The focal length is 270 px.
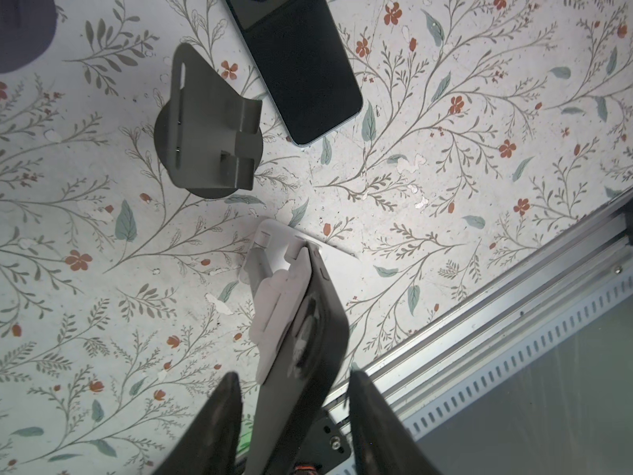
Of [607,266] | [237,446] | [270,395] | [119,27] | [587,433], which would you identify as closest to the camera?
[237,446]

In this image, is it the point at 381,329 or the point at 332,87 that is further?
the point at 381,329

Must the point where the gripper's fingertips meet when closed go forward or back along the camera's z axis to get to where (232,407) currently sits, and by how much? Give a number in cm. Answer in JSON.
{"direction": "back", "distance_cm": 2.2}

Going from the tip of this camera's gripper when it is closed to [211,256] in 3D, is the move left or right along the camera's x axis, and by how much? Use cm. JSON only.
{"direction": "left", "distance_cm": 8.9}

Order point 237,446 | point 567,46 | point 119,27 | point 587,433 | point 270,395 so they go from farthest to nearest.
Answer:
1. point 587,433
2. point 567,46
3. point 119,27
4. point 270,395
5. point 237,446

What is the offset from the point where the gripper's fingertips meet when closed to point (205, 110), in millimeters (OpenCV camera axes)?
(-50, -111, 38)

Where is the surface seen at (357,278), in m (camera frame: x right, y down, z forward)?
(0.040, 0.039, 0.275)

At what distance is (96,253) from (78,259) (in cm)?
1.5

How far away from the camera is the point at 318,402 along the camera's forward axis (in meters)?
0.078

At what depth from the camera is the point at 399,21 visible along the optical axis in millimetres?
232

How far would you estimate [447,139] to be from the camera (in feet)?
0.875

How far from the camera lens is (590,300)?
35.7 centimetres

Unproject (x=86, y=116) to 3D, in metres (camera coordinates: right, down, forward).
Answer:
(-0.177, -0.087, 0.191)

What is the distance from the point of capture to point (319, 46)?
8.39 inches

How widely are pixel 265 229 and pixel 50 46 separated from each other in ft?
0.652

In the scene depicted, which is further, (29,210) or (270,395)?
(29,210)

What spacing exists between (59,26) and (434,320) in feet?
1.369

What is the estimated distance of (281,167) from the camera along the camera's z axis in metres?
0.235

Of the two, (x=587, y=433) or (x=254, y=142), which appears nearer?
(x=254, y=142)

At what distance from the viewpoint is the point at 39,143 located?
18.7 cm

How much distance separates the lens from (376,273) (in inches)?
11.07

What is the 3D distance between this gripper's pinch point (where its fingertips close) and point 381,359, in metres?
0.242

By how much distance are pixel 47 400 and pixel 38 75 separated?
0.263 m

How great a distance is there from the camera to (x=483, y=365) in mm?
342

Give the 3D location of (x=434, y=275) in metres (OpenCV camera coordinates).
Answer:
(0.127, 0.039, 0.299)

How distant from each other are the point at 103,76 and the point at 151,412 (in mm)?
286

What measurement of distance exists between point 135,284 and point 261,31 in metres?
0.224
